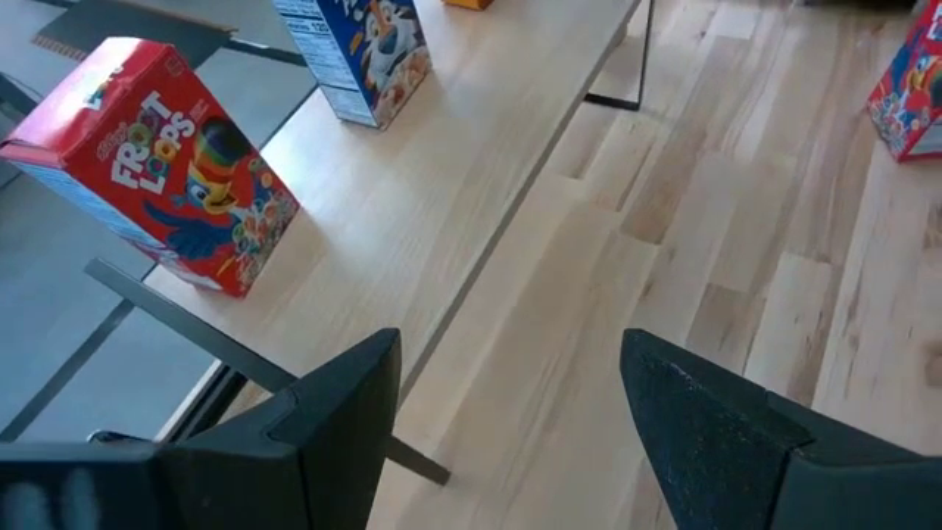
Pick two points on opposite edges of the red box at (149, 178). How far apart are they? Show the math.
True span ≈ 7.9 cm
Endpoints: (115, 231), (208, 91)
Apparent span = √((208 − 115)² + (231 − 91)²) = 168 px
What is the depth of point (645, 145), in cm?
46.9
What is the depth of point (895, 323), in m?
0.34
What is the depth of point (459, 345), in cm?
40.1
